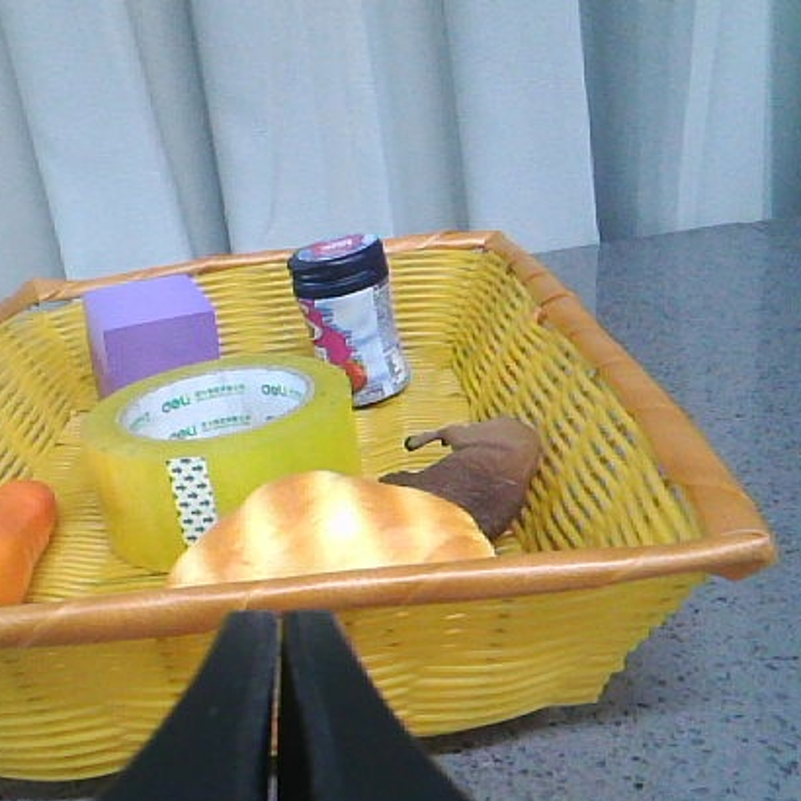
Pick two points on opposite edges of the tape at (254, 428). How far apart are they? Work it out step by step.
Physical size: about 10.9 cm
Edge pixels: (101, 500), (345, 377)
Size in pixels = sqrt((345 - 101)^2 + (500 - 377)^2) = 273 px
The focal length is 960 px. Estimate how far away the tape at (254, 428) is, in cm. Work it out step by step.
Depth = focal length * physical size / size in pixels = 960 * 10.9 / 273 = 38.3 cm
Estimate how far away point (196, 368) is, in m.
0.434
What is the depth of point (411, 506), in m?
0.285
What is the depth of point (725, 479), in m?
0.241
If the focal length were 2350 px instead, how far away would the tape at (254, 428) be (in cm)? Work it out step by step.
Depth = focal length * physical size / size in pixels = 2350 * 10.9 / 273 = 93.8 cm
